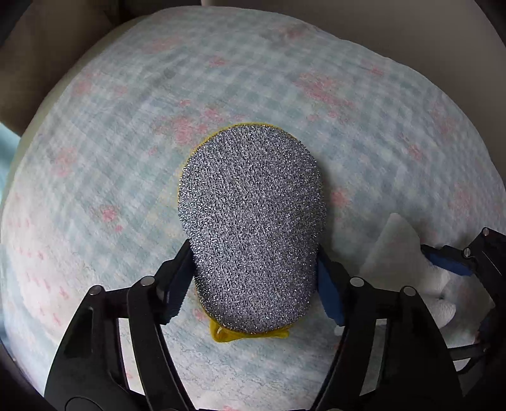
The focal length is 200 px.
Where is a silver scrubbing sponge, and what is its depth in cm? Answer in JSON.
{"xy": [252, 207], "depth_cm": 9.6}
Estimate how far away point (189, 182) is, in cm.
10.3
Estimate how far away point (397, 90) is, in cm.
13.8
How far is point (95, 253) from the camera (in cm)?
10.6
